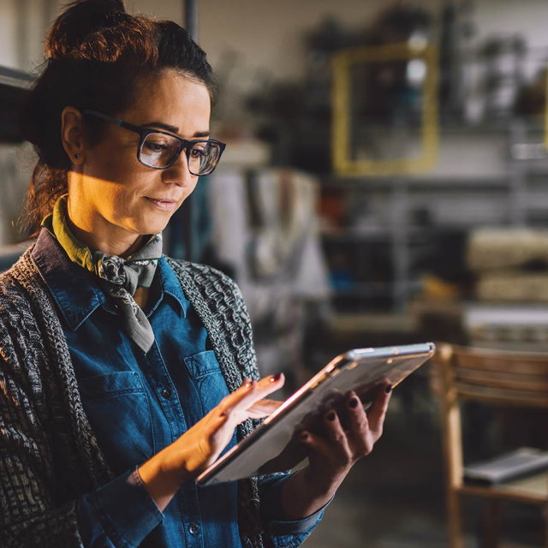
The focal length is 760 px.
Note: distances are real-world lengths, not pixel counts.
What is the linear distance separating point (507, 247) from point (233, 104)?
15.4 feet

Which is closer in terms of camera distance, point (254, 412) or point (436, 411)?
point (254, 412)

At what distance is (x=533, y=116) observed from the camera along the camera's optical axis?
675cm

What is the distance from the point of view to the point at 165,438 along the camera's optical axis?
0.91 m

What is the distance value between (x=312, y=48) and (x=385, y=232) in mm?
1994

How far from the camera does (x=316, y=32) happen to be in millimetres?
7586

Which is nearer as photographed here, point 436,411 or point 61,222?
point 61,222

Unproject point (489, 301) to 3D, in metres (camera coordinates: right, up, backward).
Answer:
(0.99, -0.13, -3.47)

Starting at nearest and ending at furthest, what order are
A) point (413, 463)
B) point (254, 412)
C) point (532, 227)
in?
point (254, 412) → point (413, 463) → point (532, 227)

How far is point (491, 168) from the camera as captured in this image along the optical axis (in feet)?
24.0

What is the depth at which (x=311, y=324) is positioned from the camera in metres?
6.13

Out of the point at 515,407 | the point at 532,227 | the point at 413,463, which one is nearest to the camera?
the point at 515,407

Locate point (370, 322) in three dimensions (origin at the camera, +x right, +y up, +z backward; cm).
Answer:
(67, -34, -525)

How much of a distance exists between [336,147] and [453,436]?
5092mm

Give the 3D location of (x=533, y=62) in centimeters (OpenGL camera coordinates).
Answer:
(245, 200, -712)

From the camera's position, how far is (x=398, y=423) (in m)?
4.44

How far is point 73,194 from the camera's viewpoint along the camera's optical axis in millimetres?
935

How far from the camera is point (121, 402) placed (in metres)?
0.89

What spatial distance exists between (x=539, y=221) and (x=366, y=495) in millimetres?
4494

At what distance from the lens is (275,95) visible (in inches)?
292

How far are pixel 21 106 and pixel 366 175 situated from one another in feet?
20.5

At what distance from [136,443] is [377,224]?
21.0 ft
